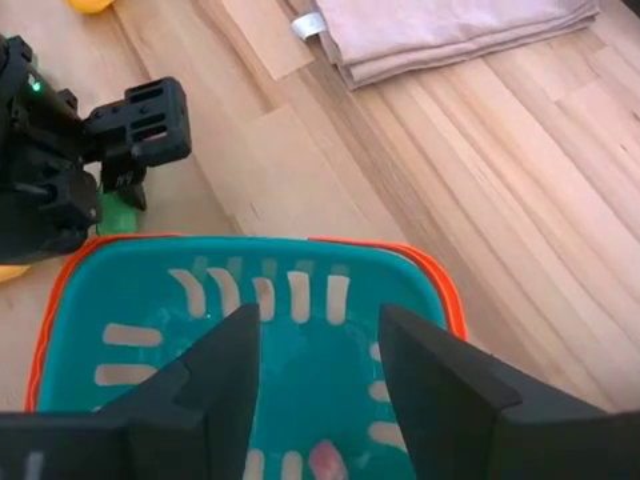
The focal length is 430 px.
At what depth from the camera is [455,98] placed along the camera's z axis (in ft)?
1.215

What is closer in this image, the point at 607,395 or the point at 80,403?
the point at 80,403

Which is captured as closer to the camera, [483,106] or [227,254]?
[227,254]

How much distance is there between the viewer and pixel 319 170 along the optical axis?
35.4 centimetres

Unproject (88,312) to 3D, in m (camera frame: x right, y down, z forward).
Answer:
(-0.143, 0.045, 0.254)

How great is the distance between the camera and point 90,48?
392 mm

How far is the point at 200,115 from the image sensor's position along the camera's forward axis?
0.370 metres

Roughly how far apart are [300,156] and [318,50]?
0.347ft

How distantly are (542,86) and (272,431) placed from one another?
1.139 ft

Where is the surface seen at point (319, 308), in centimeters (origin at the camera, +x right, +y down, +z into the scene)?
(-0.1, 4.9, 31.1)

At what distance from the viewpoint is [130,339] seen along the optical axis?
0.295m

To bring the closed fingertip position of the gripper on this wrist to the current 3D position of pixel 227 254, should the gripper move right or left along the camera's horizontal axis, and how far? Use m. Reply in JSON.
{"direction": "left", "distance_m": 0.055}

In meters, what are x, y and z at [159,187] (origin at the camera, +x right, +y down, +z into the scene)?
(-0.135, -0.044, 0.351)

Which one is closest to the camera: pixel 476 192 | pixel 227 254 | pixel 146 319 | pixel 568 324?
pixel 227 254

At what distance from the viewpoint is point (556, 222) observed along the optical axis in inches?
13.37

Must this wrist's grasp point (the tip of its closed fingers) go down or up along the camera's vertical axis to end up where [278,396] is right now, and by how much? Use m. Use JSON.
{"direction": "down", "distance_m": 0.091}

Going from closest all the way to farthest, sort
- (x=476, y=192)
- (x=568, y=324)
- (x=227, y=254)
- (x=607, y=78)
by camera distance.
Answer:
(x=227, y=254) → (x=568, y=324) → (x=476, y=192) → (x=607, y=78)

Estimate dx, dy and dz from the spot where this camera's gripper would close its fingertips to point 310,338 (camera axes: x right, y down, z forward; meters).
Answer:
(-0.009, 0.052, 0.202)

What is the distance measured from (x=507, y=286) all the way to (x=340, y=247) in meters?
0.157

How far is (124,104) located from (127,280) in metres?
0.110

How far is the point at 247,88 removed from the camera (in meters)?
0.376

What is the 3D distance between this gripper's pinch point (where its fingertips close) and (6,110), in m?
0.185

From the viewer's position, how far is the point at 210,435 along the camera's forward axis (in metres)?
0.056

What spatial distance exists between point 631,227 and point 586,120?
9.2 centimetres

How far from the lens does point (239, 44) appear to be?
1.277 feet

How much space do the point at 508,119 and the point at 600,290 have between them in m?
0.148

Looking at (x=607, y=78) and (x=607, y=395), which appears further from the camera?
(x=607, y=78)
